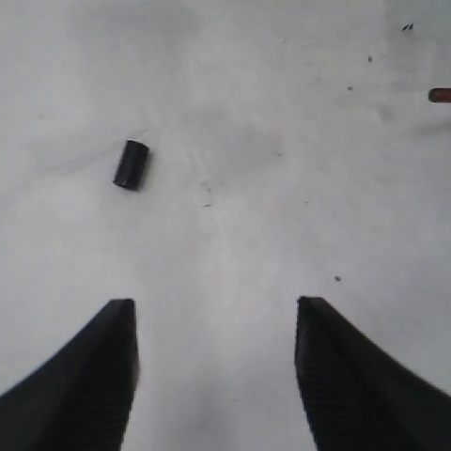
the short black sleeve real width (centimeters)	2.0
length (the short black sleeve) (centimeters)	3.5
